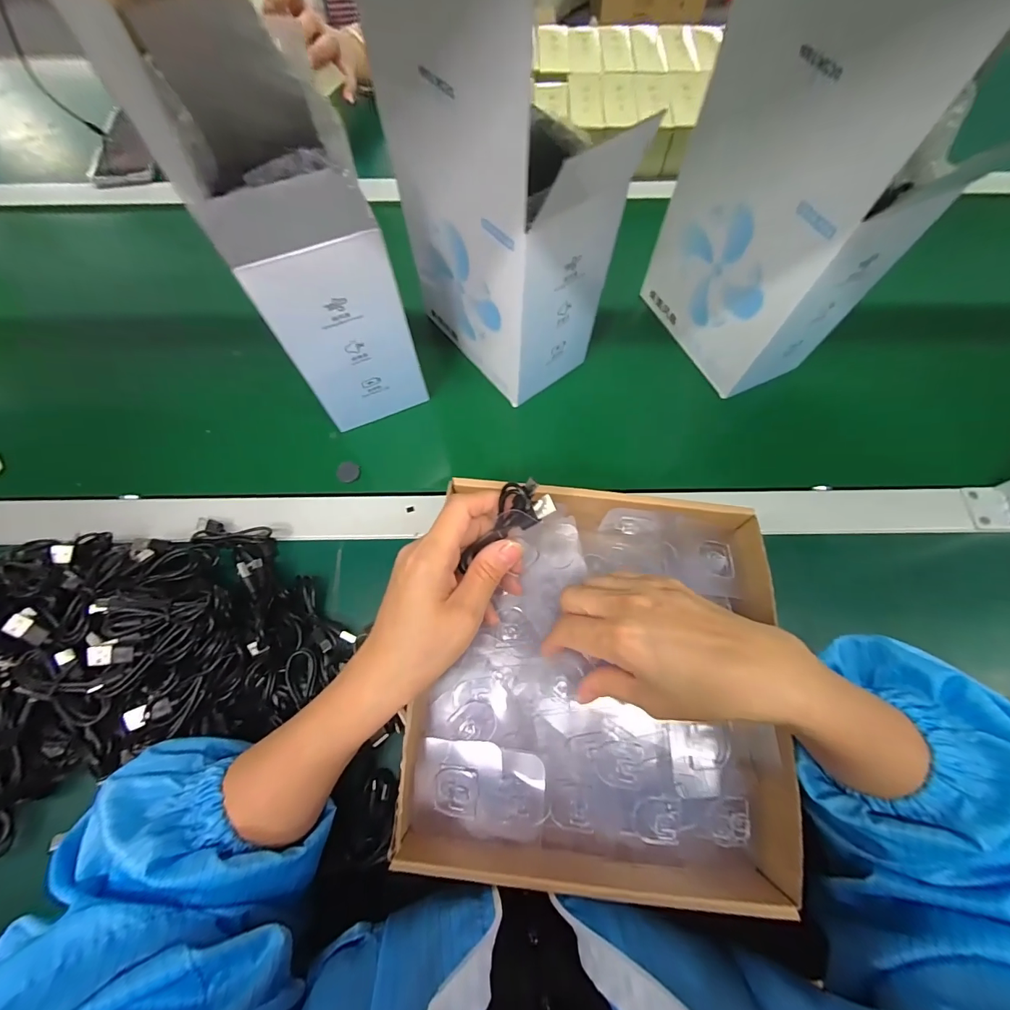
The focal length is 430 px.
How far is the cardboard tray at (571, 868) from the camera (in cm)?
29.9
